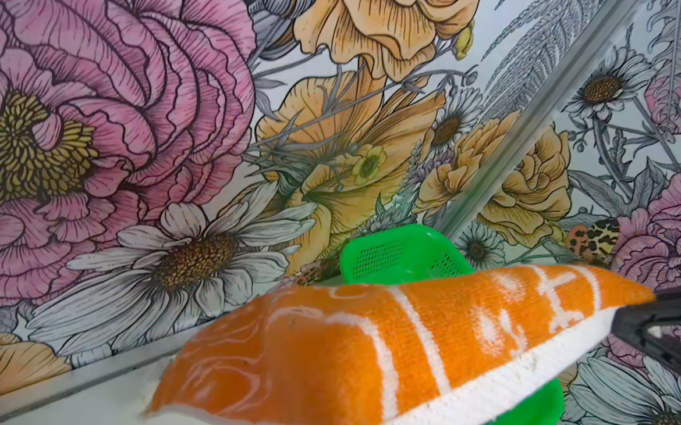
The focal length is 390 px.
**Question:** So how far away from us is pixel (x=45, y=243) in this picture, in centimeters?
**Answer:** 34.9 cm

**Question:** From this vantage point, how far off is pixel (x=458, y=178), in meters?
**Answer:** 0.754 m

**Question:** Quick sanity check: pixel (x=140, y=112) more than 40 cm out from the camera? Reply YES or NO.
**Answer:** NO

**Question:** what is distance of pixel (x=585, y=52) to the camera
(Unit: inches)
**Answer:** 24.6 in

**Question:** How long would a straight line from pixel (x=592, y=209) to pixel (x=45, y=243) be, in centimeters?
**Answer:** 76.0 cm

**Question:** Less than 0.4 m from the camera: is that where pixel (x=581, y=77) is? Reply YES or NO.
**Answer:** NO

